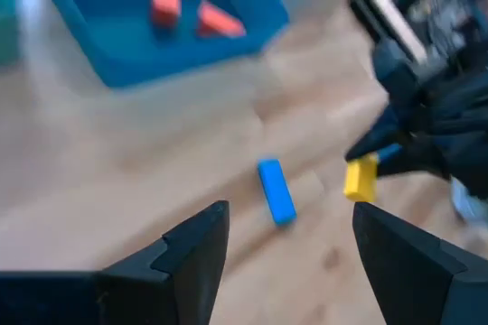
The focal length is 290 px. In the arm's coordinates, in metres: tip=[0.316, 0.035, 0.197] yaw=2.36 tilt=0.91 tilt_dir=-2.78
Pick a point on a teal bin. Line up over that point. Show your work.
Teal bin: pixel (2, 45)
Spot straight below the gripper: (177, 272)
Error right in the image: about -0.177 m
Error up in the image: about 0.170 m
Image right, in the arm's axes = (cos(yaw), sin(yaw)) = (cos(2.36), sin(2.36)) = (-0.710, 0.704)
Image up, in the arm's axes = (-sin(yaw), cos(yaw)) = (-0.704, -0.710)
Move = error right * image right + error up * image up = -0.177 * (-0.710, 0.704) + 0.170 * (-0.704, -0.710) = (0.006, -0.245) m
Goal = tip + move = (0.316, 0.035) + (0.006, -0.245) = (0.322, -0.210) m
Distance to move = sqrt(0.006^2 + (-0.245)^2) = 0.245 m
Already lined up (within 0.02 m)? 0.245 >= 0.02, so no
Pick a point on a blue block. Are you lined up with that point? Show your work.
Blue block: pixel (279, 199)
Spot straight below the gripper: (177, 272)
Error right in the image: about 0.104 m
Error up in the image: about 0.087 m
Image right, in the arm's axes = (cos(yaw), sin(yaw)) = (cos(2.36), sin(2.36)) = (-0.710, 0.704)
Image up, in the arm's axes = (-sin(yaw), cos(yaw)) = (-0.704, -0.710)
Move = error right * image right + error up * image up = 0.104 * (-0.710, 0.704) + 0.087 * (-0.704, -0.710) = (-0.135, 0.011) m
Goal = tip + move = (0.316, 0.035) + (-0.135, 0.011) = (0.181, 0.046) m
Distance to move = sqrt((-0.135)^2 + 0.011^2) = 0.135 m
Lined up (within 0.02 m)? 0.135 >= 0.02, so no
